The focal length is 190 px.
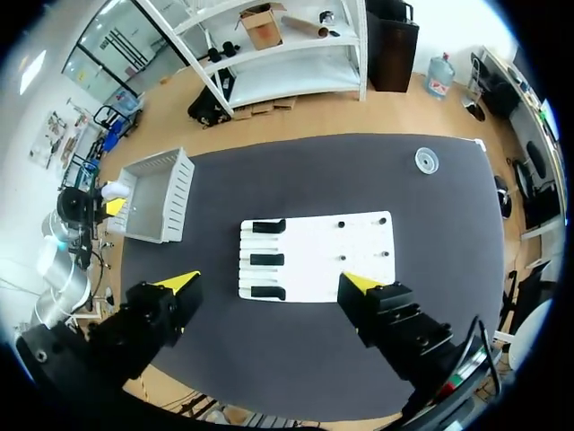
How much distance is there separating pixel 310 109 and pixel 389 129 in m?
0.64

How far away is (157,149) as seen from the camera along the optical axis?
71.52 inches

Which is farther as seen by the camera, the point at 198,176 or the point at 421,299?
the point at 198,176

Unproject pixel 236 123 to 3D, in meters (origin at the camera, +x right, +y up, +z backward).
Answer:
(-0.347, 0.756, -1.524)

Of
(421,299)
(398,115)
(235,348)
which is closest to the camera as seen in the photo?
(421,299)

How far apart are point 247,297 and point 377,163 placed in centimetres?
38.0

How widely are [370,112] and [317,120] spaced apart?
0.44m

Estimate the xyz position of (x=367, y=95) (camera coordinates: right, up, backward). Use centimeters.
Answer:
(76.8, 95.8, -125.1)

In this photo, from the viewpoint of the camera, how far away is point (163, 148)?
1772 millimetres

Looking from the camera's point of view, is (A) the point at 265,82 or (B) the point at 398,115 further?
(A) the point at 265,82

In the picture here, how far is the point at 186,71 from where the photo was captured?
91.82 inches

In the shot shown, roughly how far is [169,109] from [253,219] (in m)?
2.58

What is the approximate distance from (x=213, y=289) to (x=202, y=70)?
4.567 ft

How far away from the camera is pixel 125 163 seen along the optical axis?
2.04m

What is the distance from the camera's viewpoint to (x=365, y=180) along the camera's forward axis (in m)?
0.35

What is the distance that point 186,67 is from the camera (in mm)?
2426

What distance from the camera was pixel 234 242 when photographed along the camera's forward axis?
39.1 cm

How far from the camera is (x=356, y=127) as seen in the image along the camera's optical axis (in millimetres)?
1197

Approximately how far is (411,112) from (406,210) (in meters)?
1.40

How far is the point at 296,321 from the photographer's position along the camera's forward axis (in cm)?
31.0

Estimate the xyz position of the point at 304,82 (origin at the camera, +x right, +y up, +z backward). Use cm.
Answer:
(22.7, 101.3, -125.3)

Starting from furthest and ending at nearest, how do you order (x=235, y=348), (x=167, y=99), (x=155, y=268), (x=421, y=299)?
(x=167, y=99), (x=155, y=268), (x=235, y=348), (x=421, y=299)

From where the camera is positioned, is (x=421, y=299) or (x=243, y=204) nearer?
(x=421, y=299)
